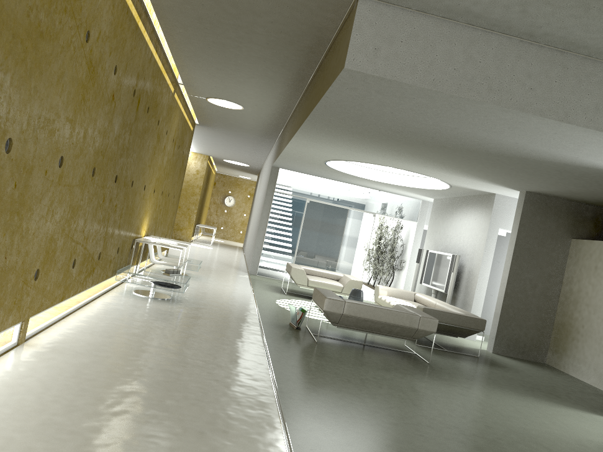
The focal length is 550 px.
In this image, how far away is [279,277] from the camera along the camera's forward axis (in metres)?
13.6

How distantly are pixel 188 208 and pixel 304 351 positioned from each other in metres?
14.9

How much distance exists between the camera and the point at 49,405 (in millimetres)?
3245

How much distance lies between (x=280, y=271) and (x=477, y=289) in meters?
5.15

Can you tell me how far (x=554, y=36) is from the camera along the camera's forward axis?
4526mm

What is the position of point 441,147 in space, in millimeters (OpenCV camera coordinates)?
(1765, -988, 6930)

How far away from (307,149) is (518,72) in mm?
5106

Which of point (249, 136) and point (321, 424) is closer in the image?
point (321, 424)

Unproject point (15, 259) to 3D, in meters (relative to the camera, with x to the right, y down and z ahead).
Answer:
(-1.97, 0.23, 3.77)

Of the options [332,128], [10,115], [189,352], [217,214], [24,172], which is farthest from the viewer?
[217,214]

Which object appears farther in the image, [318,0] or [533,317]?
[533,317]

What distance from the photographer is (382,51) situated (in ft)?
15.0

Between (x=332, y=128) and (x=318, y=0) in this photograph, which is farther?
(x=332, y=128)

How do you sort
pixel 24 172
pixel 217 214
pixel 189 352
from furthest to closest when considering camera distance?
pixel 217 214 → pixel 189 352 → pixel 24 172

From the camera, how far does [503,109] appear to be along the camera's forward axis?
477 cm

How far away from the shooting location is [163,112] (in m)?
8.46

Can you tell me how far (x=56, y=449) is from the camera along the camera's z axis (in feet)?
8.96

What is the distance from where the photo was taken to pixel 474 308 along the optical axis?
10008mm

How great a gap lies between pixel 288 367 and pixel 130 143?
3311 millimetres

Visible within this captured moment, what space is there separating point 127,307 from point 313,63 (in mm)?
3645

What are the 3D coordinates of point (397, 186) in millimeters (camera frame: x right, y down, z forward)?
(2123, -875, 12231)

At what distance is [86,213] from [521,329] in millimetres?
7021

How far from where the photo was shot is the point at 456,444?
13.4ft
